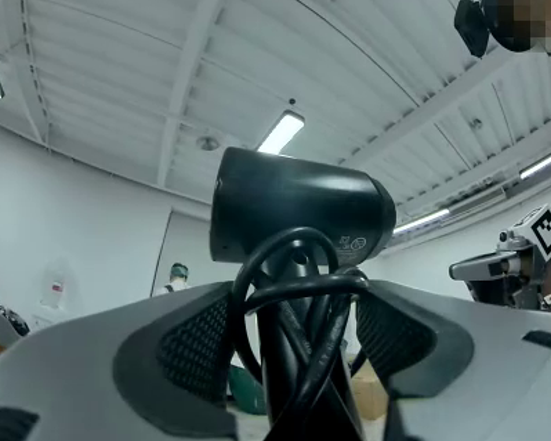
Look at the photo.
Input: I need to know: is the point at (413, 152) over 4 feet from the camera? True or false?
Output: True.
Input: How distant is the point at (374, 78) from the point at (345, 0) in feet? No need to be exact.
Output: 2 feet.
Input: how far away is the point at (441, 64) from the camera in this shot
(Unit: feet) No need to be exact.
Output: 4 feet.
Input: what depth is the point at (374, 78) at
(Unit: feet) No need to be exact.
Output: 4 feet.
